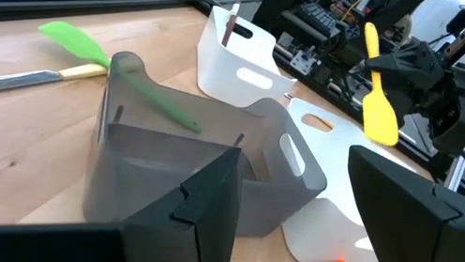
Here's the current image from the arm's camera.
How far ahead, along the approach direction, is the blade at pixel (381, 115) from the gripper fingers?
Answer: roughly 0.22 meters
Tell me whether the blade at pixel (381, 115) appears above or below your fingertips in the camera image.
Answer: above
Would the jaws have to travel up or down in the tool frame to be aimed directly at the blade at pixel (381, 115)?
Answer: down
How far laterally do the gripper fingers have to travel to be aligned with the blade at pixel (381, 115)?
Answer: 0.12 meters to the right
